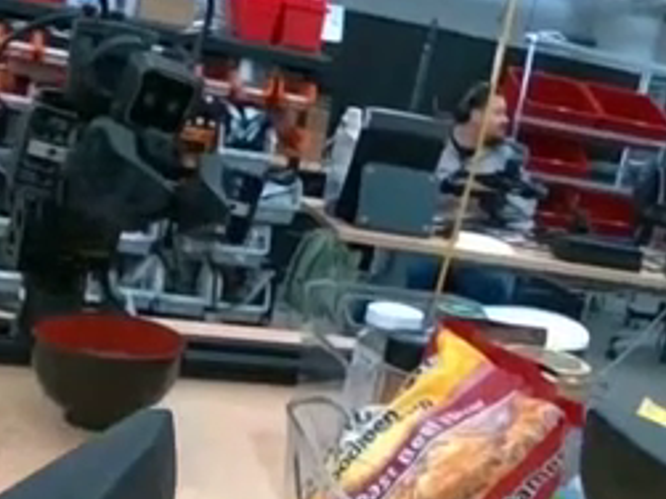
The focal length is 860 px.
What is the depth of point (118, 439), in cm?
9.5
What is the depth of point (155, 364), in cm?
61.1
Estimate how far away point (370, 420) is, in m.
0.409
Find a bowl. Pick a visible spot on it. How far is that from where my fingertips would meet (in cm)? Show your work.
Where the fingertips would meet: pixel (378, 439), depth ≈ 10.9 cm
Bowl: pixel (91, 386), depth ≈ 60.2 cm
Forward = object depth − fingertip depth = 60.2 − 10.9 = 49.3 cm
Right of the fingertips ≈ -15.4 cm
Down from the fingertips ≈ 4.7 cm
Total distance = √(forward² + right² + down²) = √(49.3² + (-15.4)² + 4.7²) = 51.9 cm
